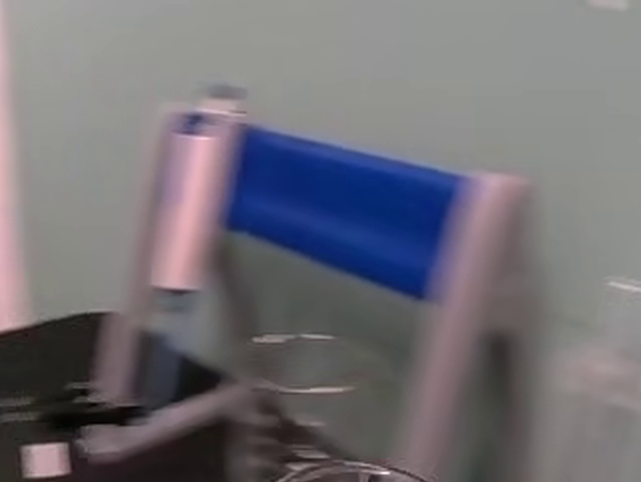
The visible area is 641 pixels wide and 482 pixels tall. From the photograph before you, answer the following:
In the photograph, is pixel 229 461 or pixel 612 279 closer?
pixel 612 279

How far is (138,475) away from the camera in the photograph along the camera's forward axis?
1.921ft

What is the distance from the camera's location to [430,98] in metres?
0.524

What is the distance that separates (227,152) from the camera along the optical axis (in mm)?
513

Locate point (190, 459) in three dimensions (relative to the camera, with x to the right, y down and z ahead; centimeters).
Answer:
(-10.4, 17.4, 61.1)

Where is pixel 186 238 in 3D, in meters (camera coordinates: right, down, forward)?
(-0.088, -0.001, 0.516)

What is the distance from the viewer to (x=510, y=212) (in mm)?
386

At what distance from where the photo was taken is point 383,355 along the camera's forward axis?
598mm

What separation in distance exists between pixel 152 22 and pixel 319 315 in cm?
32.3

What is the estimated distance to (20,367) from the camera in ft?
2.444

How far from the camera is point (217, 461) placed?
61.1 centimetres

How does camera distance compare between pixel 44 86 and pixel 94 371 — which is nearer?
pixel 94 371

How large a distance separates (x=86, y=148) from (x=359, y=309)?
432 mm

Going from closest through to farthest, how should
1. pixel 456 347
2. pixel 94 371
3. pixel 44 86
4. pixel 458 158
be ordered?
pixel 456 347, pixel 458 158, pixel 94 371, pixel 44 86

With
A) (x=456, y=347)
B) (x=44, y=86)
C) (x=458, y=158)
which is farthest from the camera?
(x=44, y=86)

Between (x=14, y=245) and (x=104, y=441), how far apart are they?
0.580m

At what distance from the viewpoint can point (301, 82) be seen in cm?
61.1

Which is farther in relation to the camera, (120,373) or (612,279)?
(120,373)

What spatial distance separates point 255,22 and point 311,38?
0.066 metres

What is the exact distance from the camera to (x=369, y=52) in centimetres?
55.6

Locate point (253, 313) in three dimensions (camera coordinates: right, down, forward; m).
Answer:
(-0.061, 0.067, 0.710)

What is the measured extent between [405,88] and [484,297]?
0.198 metres

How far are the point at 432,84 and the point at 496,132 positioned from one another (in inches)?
2.25
